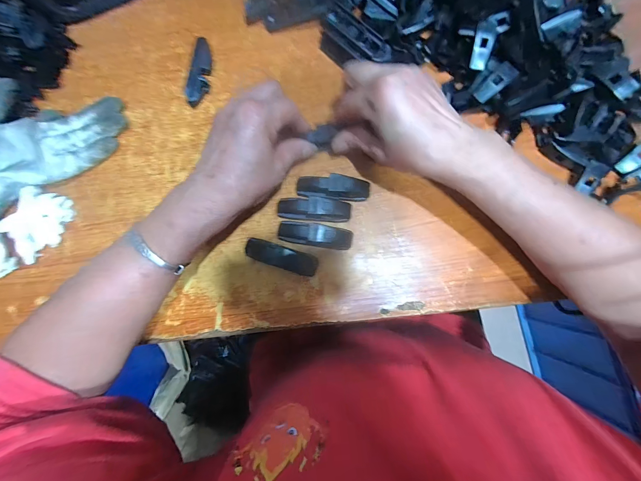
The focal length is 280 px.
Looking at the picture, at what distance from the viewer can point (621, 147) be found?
0.898 feet

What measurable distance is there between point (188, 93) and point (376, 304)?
292 mm

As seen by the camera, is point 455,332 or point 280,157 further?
point 455,332

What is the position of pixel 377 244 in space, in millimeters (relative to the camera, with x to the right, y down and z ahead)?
(58, 5, 281)

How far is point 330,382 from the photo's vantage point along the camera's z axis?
0.768ft

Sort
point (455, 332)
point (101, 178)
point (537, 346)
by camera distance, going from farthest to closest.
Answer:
point (537, 346), point (455, 332), point (101, 178)

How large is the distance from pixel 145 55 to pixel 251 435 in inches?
15.91

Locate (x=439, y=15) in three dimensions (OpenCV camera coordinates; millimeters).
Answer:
(123, -234, 288)

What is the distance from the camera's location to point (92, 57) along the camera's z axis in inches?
12.63

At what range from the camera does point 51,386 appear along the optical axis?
0.188m

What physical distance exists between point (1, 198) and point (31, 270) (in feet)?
0.255

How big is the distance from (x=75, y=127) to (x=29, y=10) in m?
0.147

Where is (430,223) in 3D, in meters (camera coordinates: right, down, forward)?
(0.111, -0.017, 0.280)

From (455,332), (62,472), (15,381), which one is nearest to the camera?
(62,472)

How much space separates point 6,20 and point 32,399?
0.391 m

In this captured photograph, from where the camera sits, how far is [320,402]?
218 millimetres

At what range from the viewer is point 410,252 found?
278 millimetres

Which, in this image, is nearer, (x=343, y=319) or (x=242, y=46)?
(x=343, y=319)

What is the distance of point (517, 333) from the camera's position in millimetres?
834

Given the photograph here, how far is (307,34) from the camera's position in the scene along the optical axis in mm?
312

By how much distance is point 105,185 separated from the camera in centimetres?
30.0

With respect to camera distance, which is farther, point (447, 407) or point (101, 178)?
point (101, 178)

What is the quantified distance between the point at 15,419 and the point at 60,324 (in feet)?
0.193
